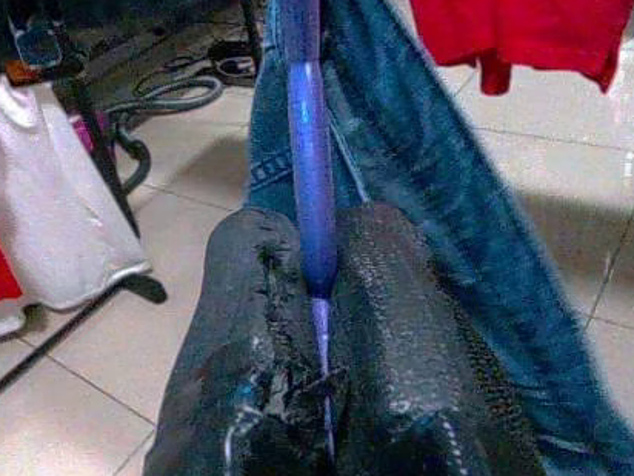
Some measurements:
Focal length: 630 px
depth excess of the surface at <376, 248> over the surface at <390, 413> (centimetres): 2
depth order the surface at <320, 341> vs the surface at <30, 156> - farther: surface at <30, 156>
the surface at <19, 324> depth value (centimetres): 131
